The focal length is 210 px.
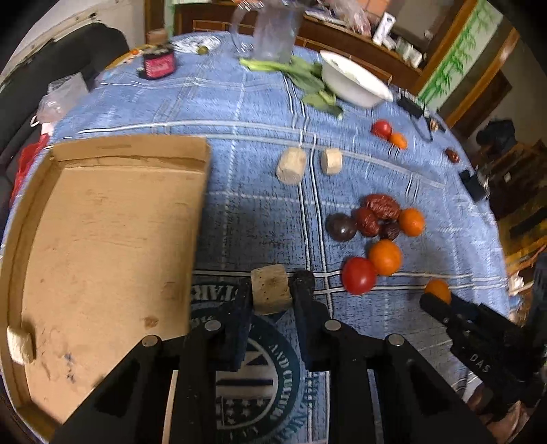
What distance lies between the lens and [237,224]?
0.171 meters

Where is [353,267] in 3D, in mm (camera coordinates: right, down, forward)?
(63, 30, 156)

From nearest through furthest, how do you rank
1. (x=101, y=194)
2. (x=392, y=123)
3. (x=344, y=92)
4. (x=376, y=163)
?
(x=101, y=194) < (x=376, y=163) < (x=344, y=92) < (x=392, y=123)

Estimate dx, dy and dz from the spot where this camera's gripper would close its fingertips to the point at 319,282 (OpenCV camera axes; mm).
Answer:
(38, 8, 36)

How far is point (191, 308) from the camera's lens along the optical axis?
0.137m

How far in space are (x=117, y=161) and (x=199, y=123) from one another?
0.304 ft

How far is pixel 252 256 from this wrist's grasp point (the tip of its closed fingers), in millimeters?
39

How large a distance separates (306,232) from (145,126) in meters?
0.195

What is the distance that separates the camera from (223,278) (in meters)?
0.151

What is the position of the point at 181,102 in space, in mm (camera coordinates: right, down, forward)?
(-107, -150, 197)

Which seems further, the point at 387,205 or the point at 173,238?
the point at 387,205

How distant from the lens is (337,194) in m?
0.207

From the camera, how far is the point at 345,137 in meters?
0.241

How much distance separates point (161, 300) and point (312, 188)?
0.169m

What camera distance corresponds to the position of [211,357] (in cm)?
6.3

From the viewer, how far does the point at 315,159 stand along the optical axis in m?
0.219

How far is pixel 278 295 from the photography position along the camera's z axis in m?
0.102

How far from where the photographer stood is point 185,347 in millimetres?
62

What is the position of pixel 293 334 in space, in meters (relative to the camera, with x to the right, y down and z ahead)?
(0.015, 0.078, 0.143)

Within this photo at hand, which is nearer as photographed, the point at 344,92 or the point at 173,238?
the point at 173,238

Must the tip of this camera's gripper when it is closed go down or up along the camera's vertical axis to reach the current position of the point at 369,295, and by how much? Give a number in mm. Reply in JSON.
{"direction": "down", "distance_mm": 24}

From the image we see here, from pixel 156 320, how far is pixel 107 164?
6.38 inches

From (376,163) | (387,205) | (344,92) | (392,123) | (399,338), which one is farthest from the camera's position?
(392,123)

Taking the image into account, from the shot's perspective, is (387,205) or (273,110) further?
(273,110)

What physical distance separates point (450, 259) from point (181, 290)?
322 millimetres

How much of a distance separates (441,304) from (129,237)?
0.272m

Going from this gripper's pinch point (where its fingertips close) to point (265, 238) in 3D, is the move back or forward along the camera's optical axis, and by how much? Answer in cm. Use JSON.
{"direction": "forward", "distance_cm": 4.1}
